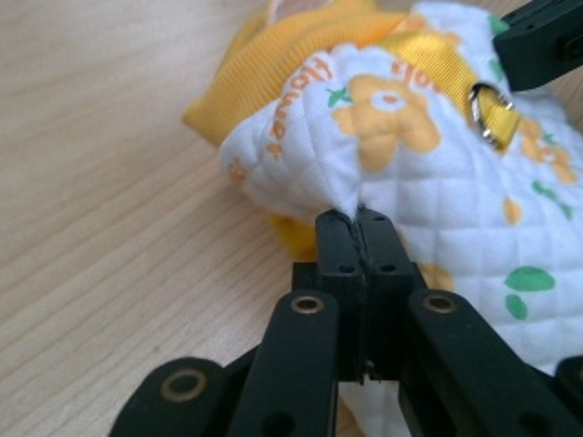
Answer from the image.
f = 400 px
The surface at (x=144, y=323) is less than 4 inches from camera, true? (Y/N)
N
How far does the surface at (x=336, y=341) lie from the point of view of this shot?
2.4 inches
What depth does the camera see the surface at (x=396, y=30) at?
4.9 inches
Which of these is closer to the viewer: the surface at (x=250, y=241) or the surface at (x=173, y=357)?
The surface at (x=173, y=357)
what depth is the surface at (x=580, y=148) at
5.4 inches
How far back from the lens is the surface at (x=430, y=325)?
2.5 inches
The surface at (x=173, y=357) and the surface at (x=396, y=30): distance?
5.4 inches
